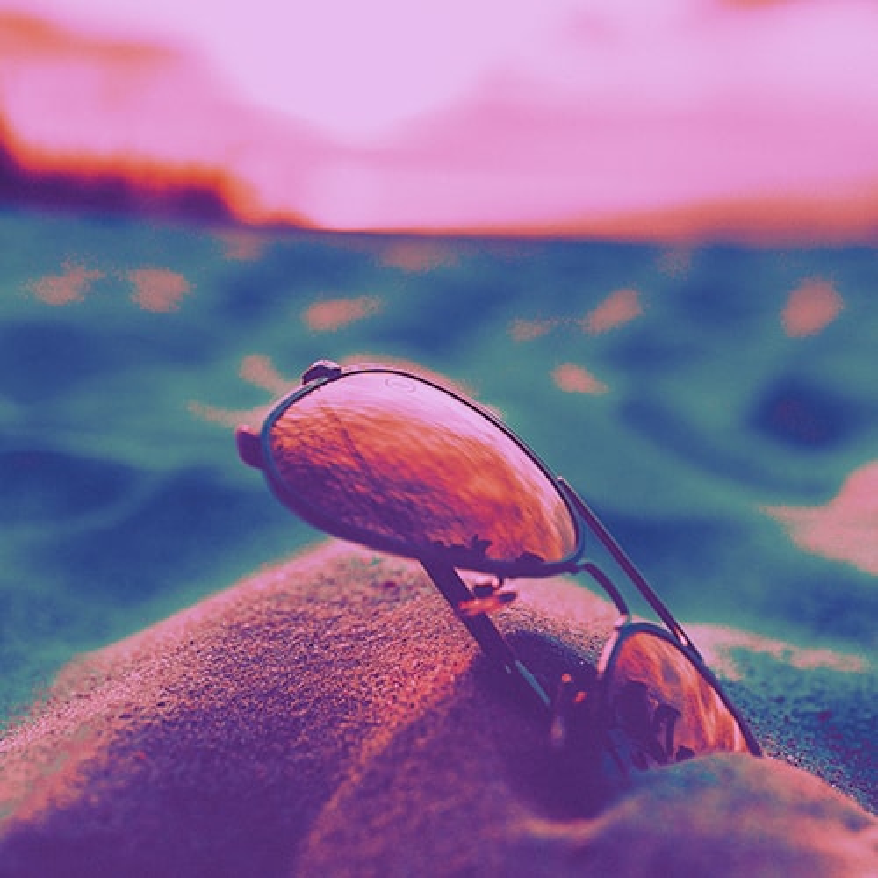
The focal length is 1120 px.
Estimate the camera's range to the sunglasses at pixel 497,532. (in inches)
8.2in.
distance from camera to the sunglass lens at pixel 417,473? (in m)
0.210m.
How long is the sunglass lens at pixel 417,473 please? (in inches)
2.4in.
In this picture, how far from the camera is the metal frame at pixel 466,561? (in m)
0.199m.
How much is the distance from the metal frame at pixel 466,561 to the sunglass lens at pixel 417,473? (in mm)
21mm.
